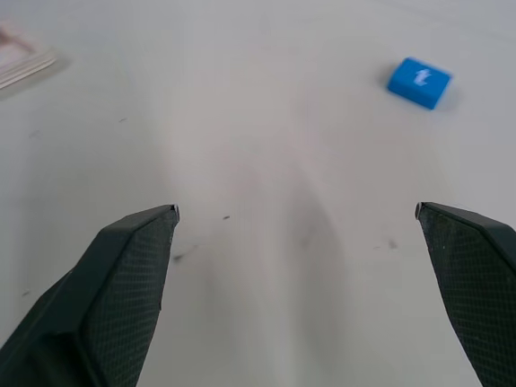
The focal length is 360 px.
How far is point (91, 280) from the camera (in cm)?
6.2
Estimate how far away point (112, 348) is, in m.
0.063
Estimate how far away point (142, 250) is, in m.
0.076
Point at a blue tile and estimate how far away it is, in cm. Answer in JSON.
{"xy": [422, 83], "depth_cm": 22.4}
